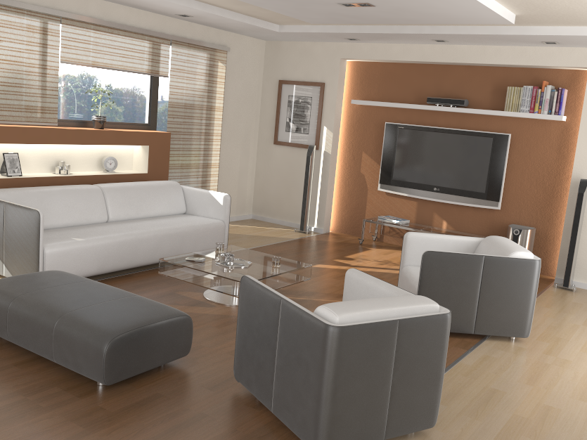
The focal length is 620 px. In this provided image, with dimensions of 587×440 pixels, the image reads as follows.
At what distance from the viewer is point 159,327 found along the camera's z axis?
11.7ft

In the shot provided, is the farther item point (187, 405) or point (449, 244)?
point (449, 244)

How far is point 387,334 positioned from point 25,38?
4.64 meters

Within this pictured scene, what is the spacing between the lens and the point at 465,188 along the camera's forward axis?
7.40 metres

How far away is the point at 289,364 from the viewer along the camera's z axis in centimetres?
300

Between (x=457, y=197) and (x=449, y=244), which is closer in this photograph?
(x=449, y=244)

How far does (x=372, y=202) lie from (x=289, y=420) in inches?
215

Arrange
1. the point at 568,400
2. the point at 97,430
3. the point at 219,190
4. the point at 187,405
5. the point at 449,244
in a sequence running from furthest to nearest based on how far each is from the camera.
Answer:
the point at 219,190 > the point at 449,244 > the point at 568,400 > the point at 187,405 > the point at 97,430

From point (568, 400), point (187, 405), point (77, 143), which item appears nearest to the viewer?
point (187, 405)

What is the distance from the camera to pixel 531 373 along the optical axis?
4122 mm

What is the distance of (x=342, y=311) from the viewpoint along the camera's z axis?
282 centimetres

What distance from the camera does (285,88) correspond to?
8529 millimetres

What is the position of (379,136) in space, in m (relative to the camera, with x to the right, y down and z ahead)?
(1.12, -1.08, 8.08)

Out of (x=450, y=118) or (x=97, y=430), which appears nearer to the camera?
(x=97, y=430)

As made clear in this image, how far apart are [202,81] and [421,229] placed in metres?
3.24

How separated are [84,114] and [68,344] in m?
3.93

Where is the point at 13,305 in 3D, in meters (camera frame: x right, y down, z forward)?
(-1.64, 0.50, 3.70)

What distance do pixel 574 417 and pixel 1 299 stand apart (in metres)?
3.42

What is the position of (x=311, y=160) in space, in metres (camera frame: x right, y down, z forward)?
(0.23, -0.78, 8.15)

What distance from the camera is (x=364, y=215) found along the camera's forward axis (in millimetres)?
8305

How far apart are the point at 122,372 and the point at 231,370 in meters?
0.68

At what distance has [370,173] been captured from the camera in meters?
8.20

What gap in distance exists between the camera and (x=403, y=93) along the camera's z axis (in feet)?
25.7
